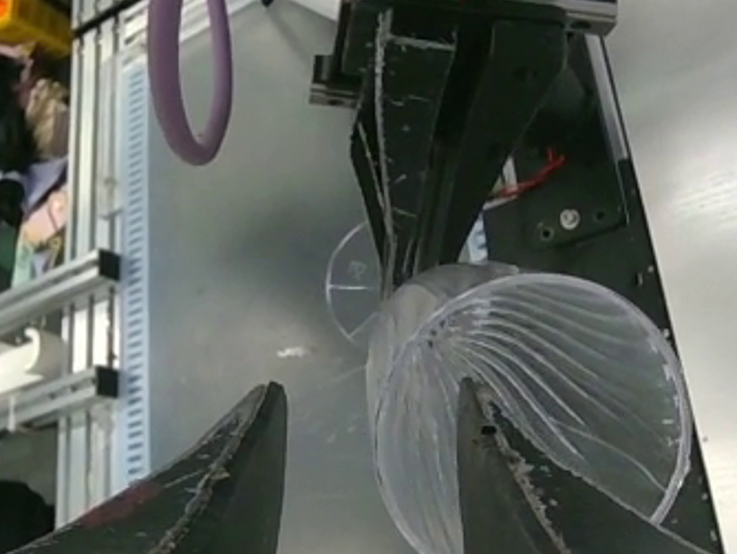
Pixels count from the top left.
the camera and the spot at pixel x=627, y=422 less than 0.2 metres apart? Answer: yes
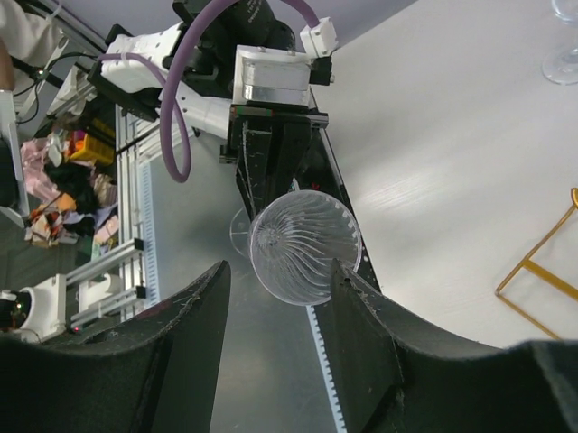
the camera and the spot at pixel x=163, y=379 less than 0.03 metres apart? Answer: no
